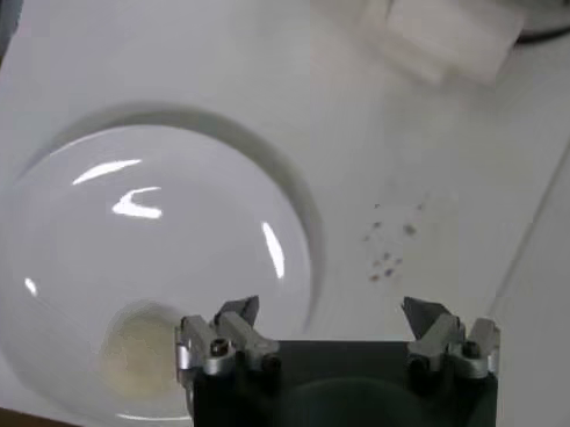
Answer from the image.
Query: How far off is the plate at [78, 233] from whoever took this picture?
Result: From the lens, the plate at [78, 233] is about 40.0 centimetres away.
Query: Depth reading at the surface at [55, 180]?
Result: The camera is separated from the surface at [55, 180] by 37.9 centimetres.
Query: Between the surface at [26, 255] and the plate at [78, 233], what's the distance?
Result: In the real scene, the surface at [26, 255] and the plate at [78, 233] are separated by 5.2 centimetres, point to point.
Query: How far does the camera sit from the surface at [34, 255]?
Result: The surface at [34, 255] sits 39.6 centimetres from the camera.
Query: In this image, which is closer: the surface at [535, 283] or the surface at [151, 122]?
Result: Of the surface at [535, 283] and the surface at [151, 122], the one in front from the camera's view is the surface at [151, 122].
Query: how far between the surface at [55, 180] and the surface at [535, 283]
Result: The straight-line distance between the surface at [55, 180] and the surface at [535, 283] is 56.4 centimetres.
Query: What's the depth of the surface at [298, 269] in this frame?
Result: The surface at [298, 269] lies at roughly 42.1 centimetres from the camera.
